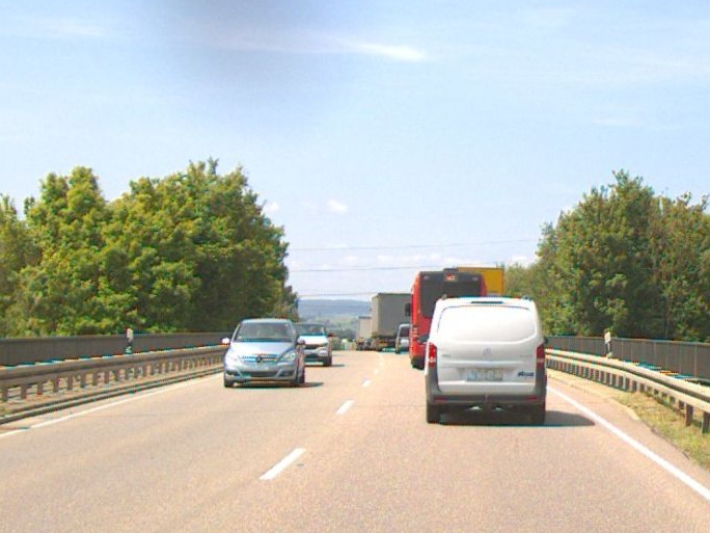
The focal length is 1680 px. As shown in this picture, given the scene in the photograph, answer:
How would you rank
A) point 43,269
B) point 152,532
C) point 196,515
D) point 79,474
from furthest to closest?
1. point 43,269
2. point 79,474
3. point 196,515
4. point 152,532

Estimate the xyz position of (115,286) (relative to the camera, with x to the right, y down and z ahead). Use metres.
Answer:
(-10.26, 0.82, 74.12)

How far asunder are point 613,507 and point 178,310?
6248 cm

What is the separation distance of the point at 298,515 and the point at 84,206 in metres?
65.0

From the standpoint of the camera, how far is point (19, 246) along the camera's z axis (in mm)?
76558

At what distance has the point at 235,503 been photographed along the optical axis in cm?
1425

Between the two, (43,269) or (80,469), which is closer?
(80,469)

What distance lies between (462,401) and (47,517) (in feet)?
39.1

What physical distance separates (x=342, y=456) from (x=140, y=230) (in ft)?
187

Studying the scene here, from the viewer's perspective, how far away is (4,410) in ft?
89.7

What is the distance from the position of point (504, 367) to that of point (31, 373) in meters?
9.97

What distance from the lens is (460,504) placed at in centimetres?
1428

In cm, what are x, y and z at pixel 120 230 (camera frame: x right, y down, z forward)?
(-1034, -150, 7644)

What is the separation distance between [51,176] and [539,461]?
6168cm

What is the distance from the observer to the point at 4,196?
7611 centimetres

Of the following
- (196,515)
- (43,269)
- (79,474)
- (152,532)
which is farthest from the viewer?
(43,269)

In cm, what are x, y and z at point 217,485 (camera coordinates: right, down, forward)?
(-128, 197, 1599)

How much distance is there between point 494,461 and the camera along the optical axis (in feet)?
61.4

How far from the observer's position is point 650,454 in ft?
64.7

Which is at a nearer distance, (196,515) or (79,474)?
(196,515)

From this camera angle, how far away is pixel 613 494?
15.1 meters

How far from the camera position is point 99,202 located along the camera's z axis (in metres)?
77.5
